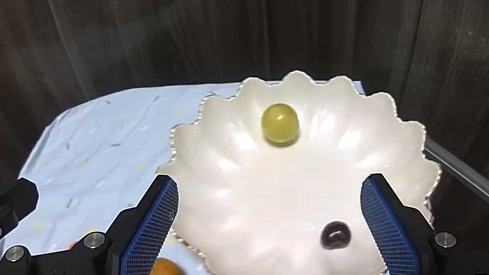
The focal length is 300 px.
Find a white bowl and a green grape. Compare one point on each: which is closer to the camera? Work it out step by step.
White bowl: at (245, 201), depth ≈ 32.2 cm
Green grape: at (278, 123), depth ≈ 36.6 cm
Comparison: 32.2 < 36.6
Answer: white bowl
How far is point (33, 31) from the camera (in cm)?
40.8
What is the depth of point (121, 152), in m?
0.391
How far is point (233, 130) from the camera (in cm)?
38.3
